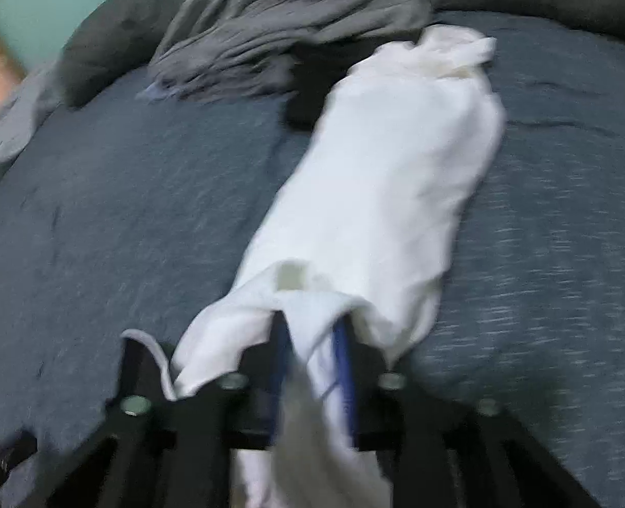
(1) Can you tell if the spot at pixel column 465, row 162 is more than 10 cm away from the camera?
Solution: yes
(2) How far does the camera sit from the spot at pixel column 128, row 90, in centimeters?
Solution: approximately 55.0 cm
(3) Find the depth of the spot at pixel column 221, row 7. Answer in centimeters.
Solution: approximately 36.4 cm
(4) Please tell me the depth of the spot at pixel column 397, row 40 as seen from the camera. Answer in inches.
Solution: approximately 13.0 in
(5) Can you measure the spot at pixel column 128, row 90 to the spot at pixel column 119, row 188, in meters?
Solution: approximately 0.390 m
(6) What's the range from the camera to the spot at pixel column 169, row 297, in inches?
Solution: approximately 9.0 in
